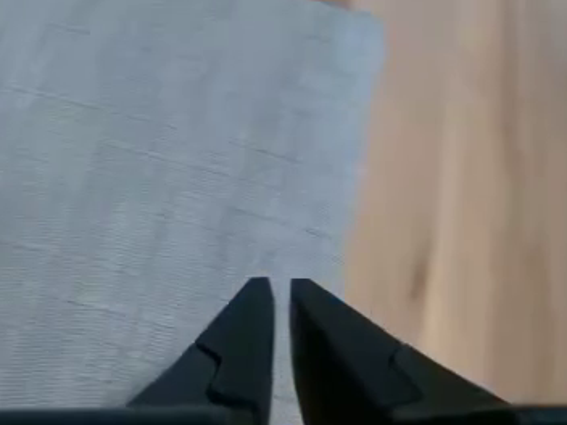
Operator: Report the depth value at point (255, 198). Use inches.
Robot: Approximately 7.2in.
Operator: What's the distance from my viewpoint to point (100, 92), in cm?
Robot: Somewhere near 18.7cm.
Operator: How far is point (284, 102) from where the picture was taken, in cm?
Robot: 20.0cm.
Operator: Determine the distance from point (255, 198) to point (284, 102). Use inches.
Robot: About 1.7in apart.
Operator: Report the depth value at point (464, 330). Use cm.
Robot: The depth is 18.1cm.
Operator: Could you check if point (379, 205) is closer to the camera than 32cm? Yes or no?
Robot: Yes.
